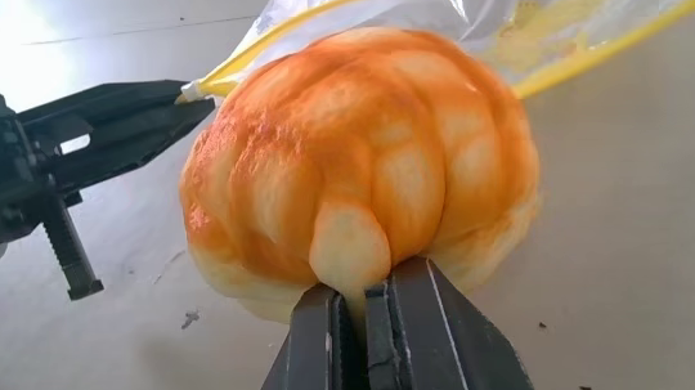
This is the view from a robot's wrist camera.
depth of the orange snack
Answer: About 83 millimeters
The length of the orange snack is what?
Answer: About 71 millimeters
